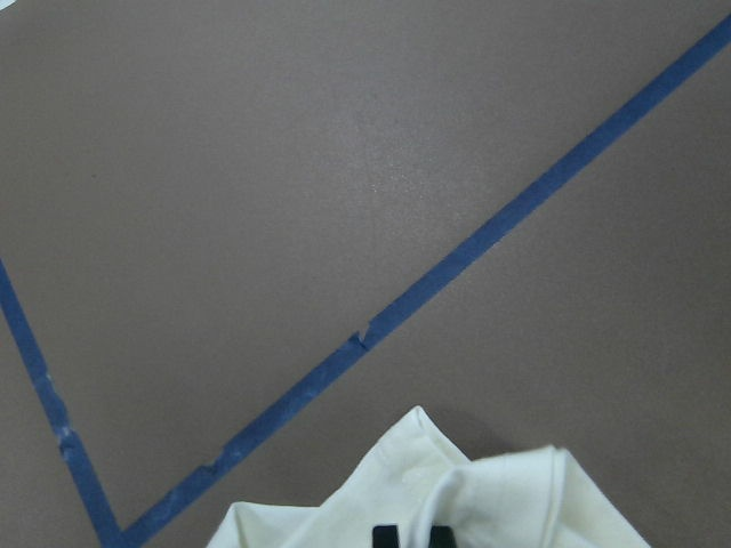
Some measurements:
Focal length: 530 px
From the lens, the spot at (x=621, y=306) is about 20.0 cm away.
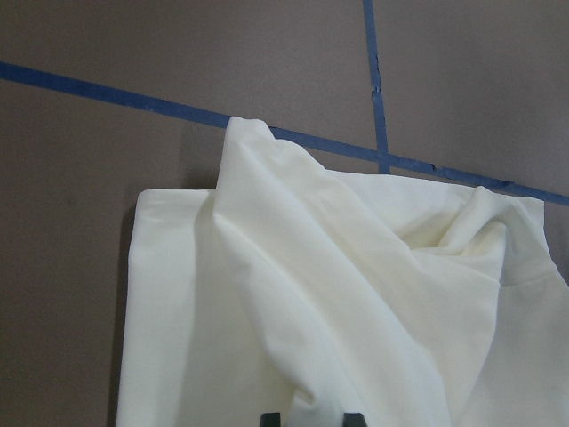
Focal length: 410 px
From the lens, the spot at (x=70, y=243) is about 20.0 cm away.
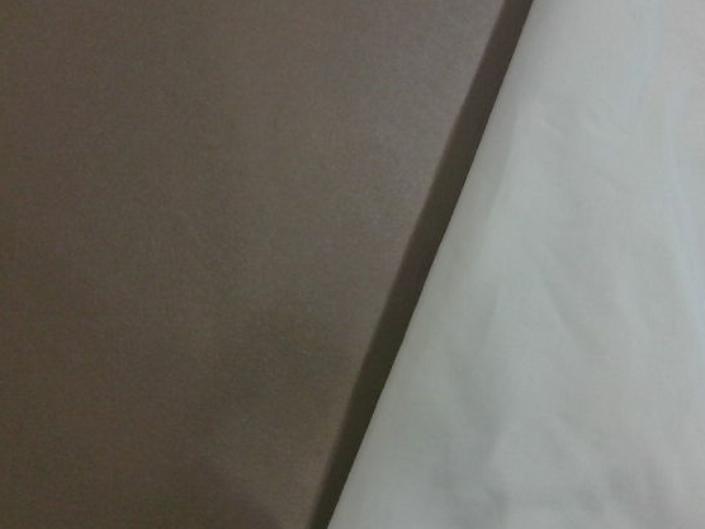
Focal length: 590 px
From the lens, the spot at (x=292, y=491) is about 15.2 cm away.
